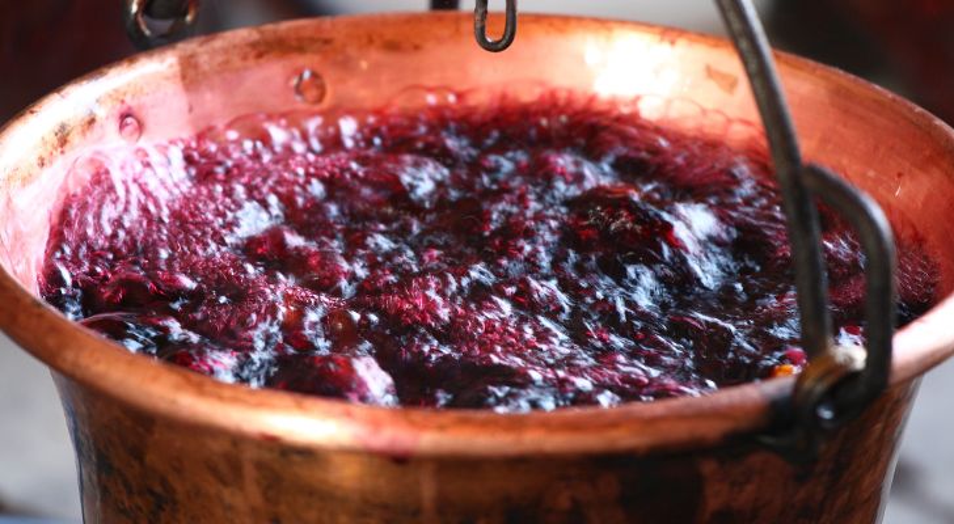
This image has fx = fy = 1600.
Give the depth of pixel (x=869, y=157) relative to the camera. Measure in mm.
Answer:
830 mm
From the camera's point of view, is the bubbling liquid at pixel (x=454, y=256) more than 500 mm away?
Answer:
yep
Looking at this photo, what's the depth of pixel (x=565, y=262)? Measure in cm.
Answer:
75.7 cm
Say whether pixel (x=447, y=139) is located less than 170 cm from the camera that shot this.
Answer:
yep
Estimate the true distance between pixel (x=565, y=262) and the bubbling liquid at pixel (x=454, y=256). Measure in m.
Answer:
0.054 m
